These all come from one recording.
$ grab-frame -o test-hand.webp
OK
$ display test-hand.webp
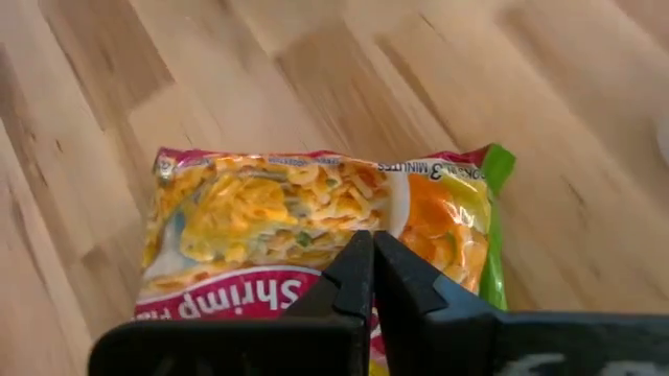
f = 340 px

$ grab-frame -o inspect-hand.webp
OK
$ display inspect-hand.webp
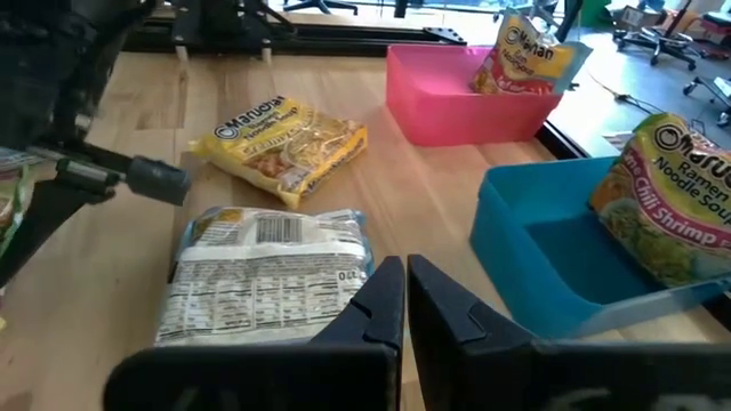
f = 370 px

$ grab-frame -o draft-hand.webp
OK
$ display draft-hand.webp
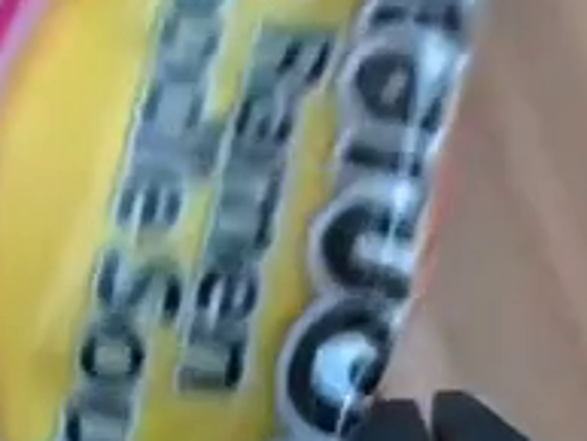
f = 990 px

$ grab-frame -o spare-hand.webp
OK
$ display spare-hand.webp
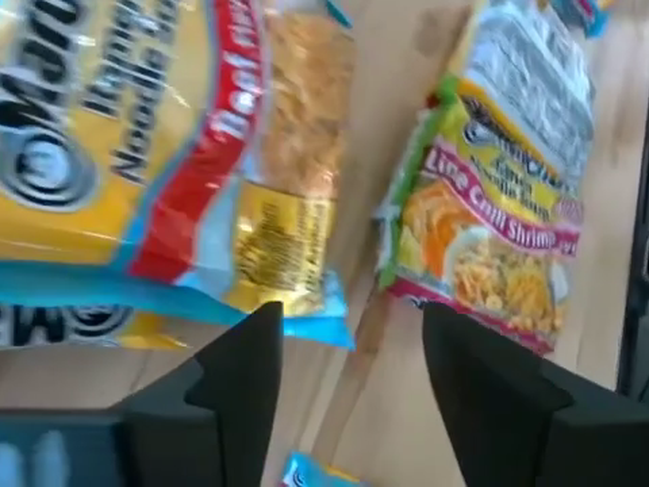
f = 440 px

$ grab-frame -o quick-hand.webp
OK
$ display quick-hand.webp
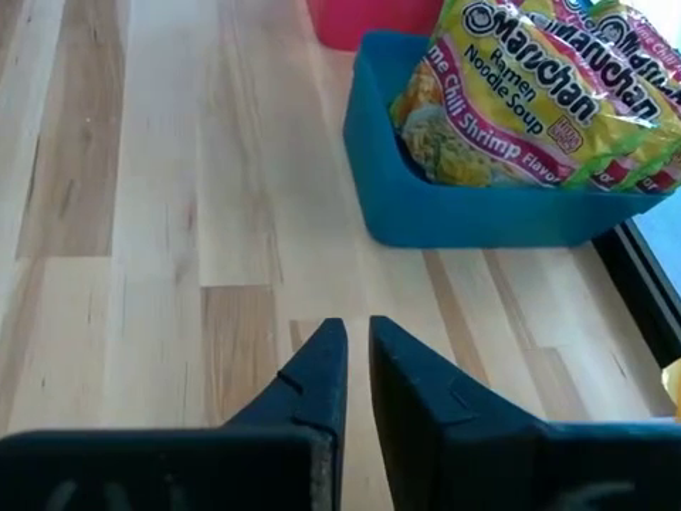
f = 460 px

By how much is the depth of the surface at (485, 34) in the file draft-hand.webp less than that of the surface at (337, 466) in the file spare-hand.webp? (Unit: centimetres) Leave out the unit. 5.7
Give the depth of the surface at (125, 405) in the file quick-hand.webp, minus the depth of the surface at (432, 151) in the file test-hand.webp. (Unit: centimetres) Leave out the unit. 5.6
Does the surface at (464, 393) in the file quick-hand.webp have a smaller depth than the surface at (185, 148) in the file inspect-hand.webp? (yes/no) yes
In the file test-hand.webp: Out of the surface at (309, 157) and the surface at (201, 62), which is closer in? surface at (309, 157)
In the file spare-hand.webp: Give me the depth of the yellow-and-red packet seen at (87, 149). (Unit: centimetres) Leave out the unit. 10.7
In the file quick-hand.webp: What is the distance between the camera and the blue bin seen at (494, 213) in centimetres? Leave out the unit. 26.8
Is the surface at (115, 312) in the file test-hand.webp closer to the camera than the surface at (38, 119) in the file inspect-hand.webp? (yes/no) yes
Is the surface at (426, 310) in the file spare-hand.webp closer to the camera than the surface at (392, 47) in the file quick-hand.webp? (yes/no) yes
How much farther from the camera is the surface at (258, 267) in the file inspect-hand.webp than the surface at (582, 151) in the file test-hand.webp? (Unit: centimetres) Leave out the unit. 10.2
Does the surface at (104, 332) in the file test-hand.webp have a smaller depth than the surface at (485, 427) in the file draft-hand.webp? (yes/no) no
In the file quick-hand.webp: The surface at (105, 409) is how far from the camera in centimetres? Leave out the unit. 19.2
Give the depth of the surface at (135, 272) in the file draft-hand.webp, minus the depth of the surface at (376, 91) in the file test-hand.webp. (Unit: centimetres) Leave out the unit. -4.2
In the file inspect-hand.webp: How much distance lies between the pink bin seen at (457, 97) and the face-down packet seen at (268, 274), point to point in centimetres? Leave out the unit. 25.4
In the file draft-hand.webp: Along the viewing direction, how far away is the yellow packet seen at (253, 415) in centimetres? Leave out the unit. 10.3
